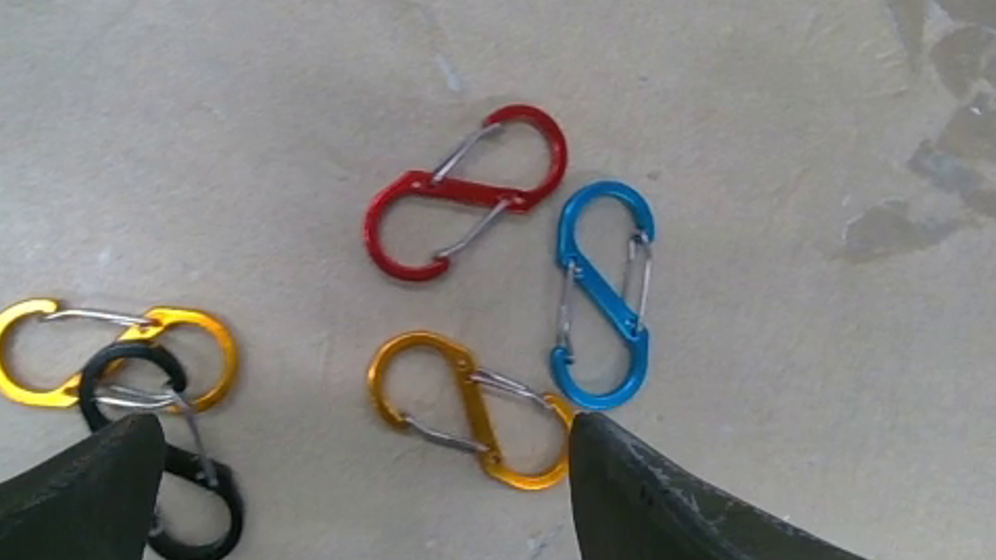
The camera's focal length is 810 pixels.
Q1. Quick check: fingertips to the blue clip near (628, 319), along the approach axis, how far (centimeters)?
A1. Roughly 3.8 cm.

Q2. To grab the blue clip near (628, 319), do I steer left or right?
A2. My answer: right.

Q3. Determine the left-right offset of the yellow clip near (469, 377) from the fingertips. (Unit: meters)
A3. Just about 0.022 m right.

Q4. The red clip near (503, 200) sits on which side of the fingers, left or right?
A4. Should be right.

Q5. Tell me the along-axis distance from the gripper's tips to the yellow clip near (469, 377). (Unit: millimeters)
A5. That'd be 26 mm.

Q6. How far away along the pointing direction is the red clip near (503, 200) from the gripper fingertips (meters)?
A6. 0.053 m ahead.

